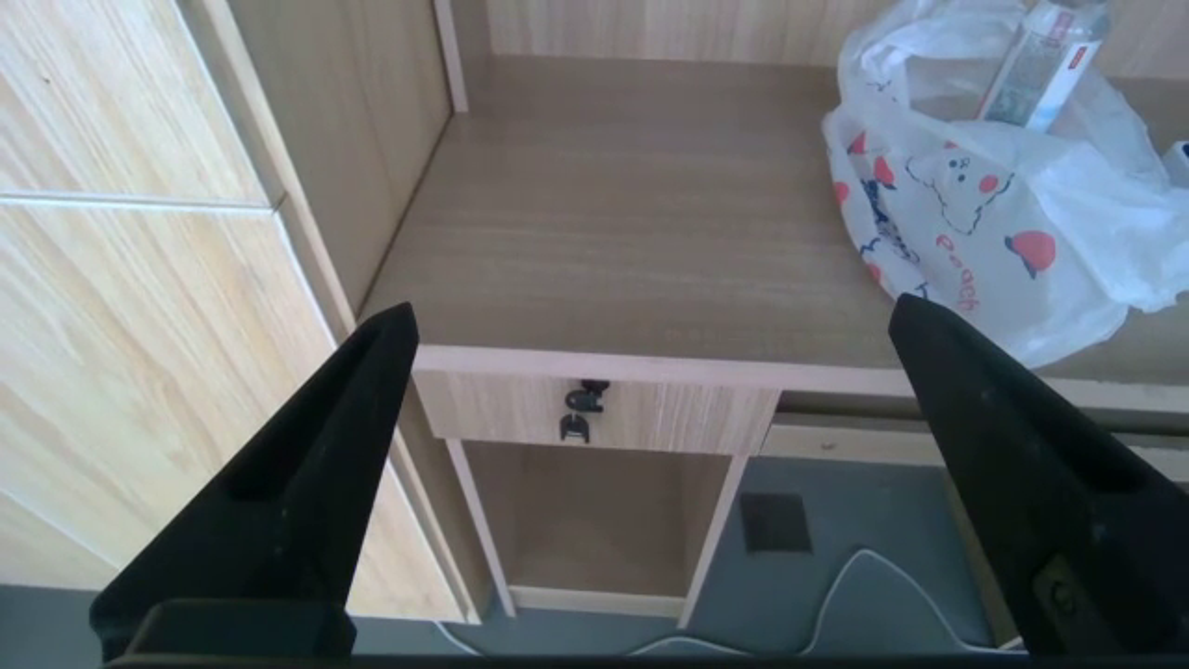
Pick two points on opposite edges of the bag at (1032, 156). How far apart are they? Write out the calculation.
Actual size ≈ 23.8 cm
Edge pixels: (868, 267), (1121, 96)
Size in the image = sqrt((1121 - 868)^2 + (267 - 96)^2) = 305 px
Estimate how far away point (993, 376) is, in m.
0.098
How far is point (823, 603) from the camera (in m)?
0.970
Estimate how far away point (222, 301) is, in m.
0.406
